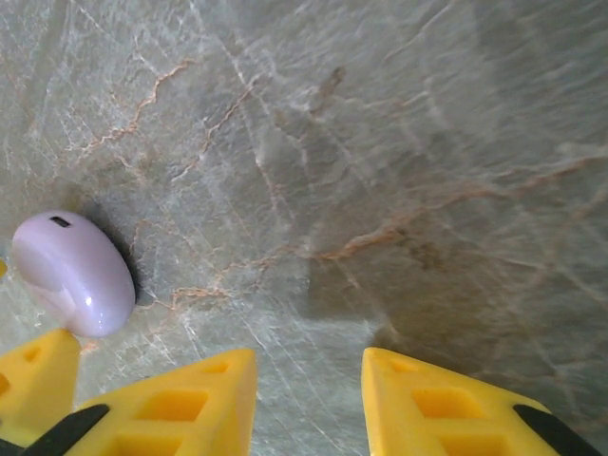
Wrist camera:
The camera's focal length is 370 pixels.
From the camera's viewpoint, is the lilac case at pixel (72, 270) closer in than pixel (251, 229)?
nope

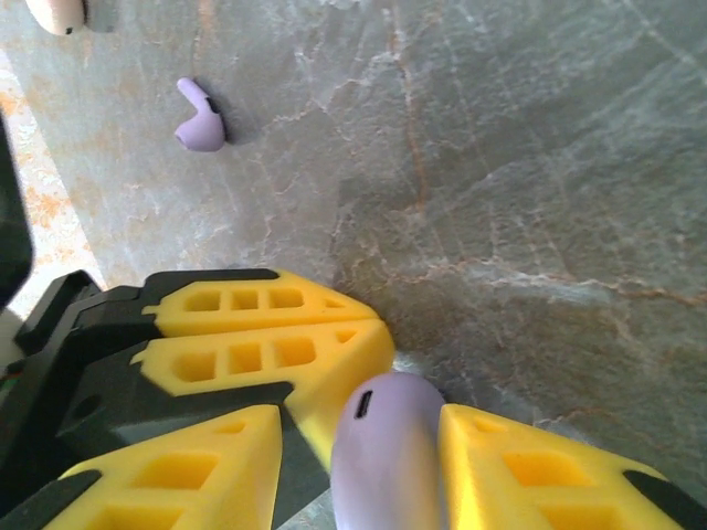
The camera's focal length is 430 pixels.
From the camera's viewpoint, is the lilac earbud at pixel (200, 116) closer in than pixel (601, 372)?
nope

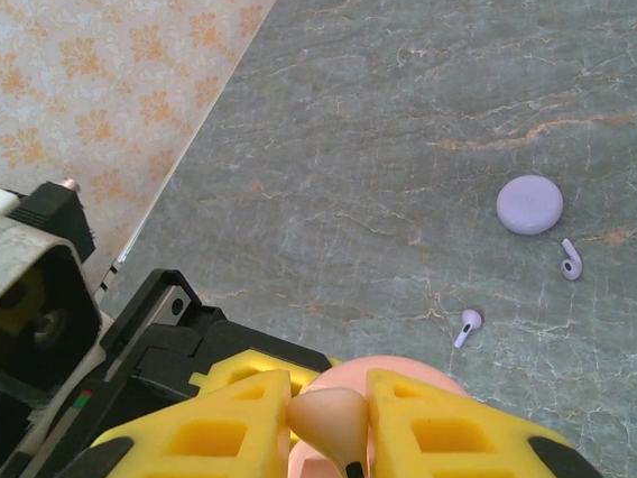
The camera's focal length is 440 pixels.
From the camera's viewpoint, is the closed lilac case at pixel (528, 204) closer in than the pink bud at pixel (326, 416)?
nope

